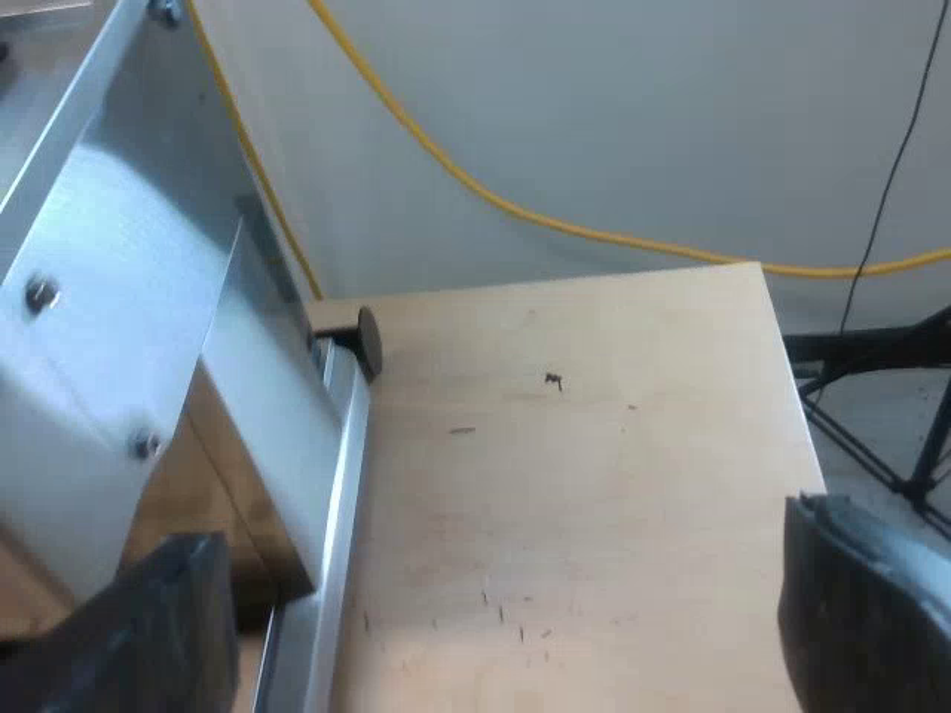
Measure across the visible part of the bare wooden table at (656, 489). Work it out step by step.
Actual size: about 28.1 cm
Edges: (367, 489), (822, 489)
Apparent size = 822 - 367 = 455 px
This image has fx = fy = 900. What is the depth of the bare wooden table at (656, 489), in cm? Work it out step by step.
Depth = focal length * actual size / apparent size = 900 * 28.1 / 455 = 55.6 cm
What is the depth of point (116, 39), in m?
0.333
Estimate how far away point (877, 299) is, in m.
1.206
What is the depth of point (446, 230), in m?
1.147
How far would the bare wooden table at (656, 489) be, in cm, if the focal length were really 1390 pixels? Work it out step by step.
Depth = focal length * actual size / apparent size = 1390 * 28.1 / 455 = 85.8 cm
